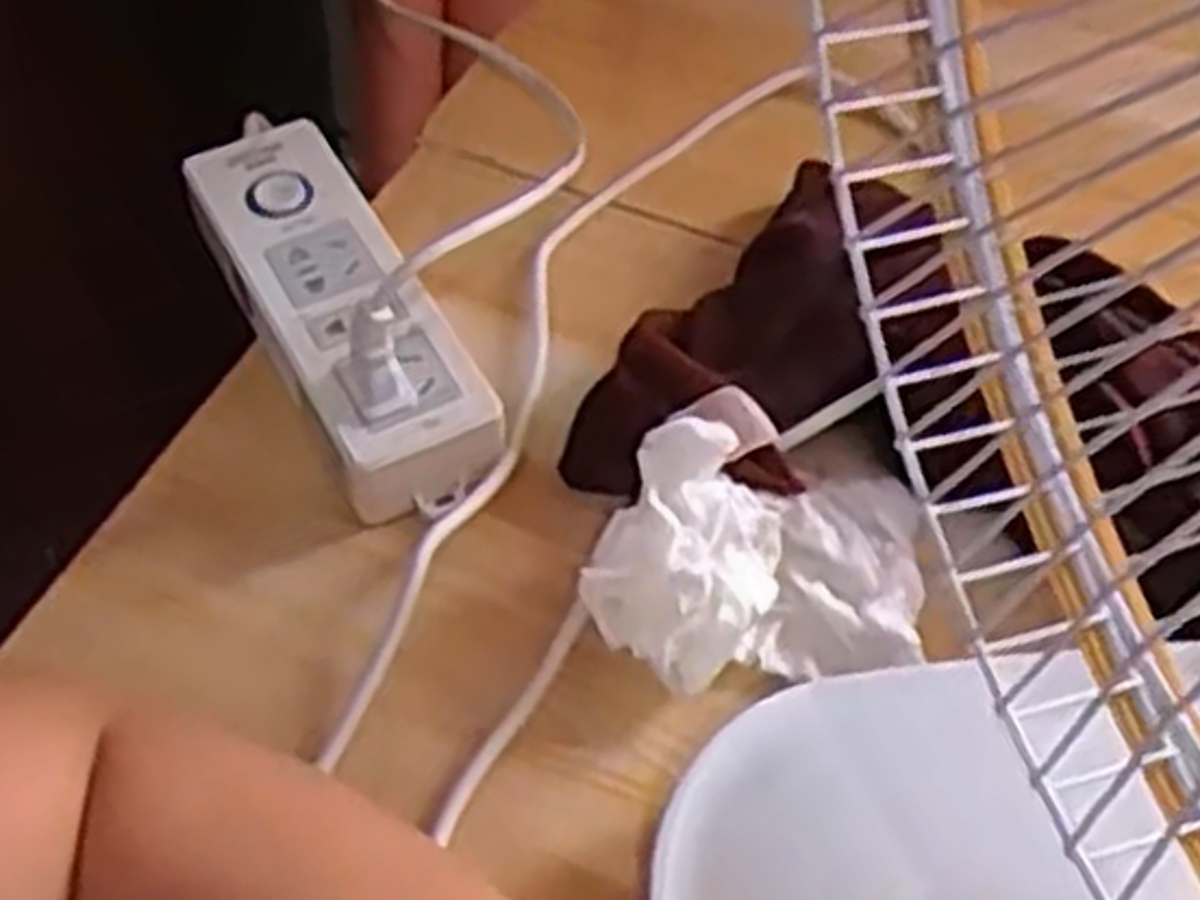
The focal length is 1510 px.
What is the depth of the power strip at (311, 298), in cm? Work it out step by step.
Edges: (249, 132), (448, 499)
True size ≈ 14.8 cm
Size in the image = sqrt((448 - 249)^2 + (499 - 132)^2) = 417 px
Distance from the camera = focal length * true size / size in the image = 1510 * 14.8 / 417 = 53.6 cm
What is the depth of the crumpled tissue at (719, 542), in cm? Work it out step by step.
Edges: (578, 579), (921, 579)
True size ≈ 10.4 cm
Size in the image = 921 - 578 = 343 px
Distance from the camera = focal length * true size / size in the image = 1510 * 10.4 / 343 = 45.8 cm
